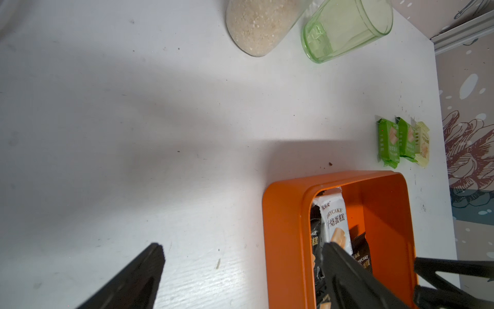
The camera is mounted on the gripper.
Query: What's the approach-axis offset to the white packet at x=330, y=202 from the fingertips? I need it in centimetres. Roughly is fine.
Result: Roughly 8 cm.
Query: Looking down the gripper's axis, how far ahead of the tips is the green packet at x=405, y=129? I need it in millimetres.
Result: Roughly 260 mm.
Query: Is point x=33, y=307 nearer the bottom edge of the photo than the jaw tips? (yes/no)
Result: Yes.
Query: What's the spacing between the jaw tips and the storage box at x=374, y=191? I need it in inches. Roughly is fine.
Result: Roughly 10 in.
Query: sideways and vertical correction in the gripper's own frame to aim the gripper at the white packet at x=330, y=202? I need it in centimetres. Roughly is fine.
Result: Right by 9 cm, down by 4 cm.
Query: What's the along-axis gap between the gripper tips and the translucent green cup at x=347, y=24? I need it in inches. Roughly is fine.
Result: Roughly 6 in.
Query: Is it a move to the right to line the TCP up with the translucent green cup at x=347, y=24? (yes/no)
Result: Yes.
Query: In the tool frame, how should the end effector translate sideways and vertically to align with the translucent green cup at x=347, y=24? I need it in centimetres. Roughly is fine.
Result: Right by 11 cm, up by 12 cm.
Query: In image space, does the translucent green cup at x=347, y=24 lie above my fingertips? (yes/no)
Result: Yes.
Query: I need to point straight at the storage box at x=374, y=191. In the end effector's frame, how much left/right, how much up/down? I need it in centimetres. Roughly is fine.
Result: Right by 19 cm, down by 7 cm.
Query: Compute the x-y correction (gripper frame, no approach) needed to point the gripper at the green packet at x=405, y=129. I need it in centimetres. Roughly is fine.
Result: Right by 32 cm, down by 3 cm.
